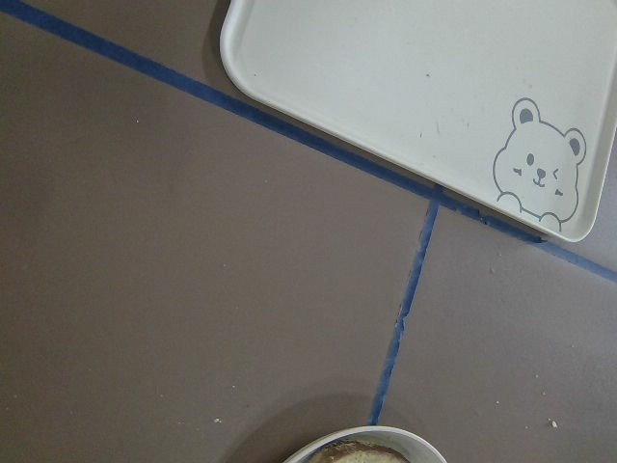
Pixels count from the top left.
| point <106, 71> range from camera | 0.269 metres |
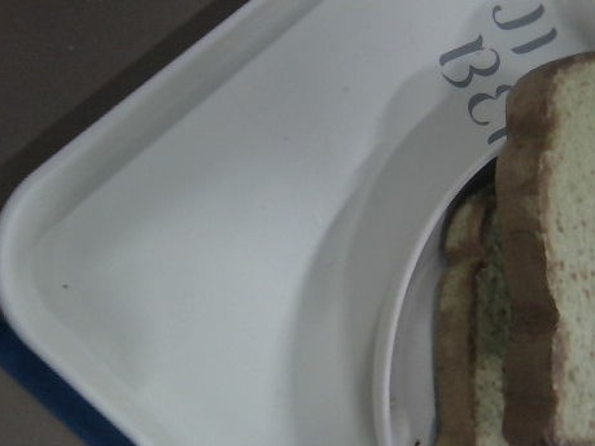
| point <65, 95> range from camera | 0.177 metres |
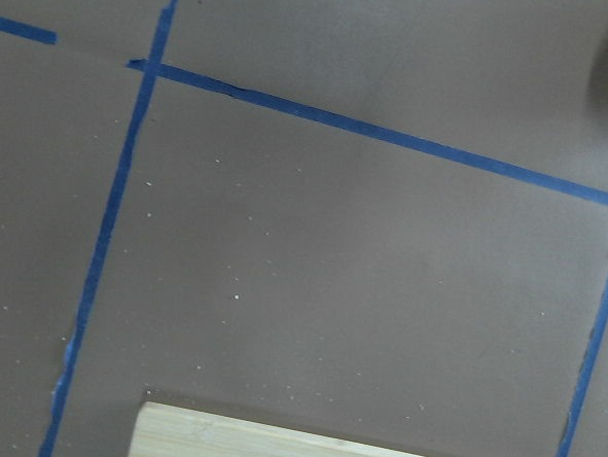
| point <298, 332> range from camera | 0.375 metres |
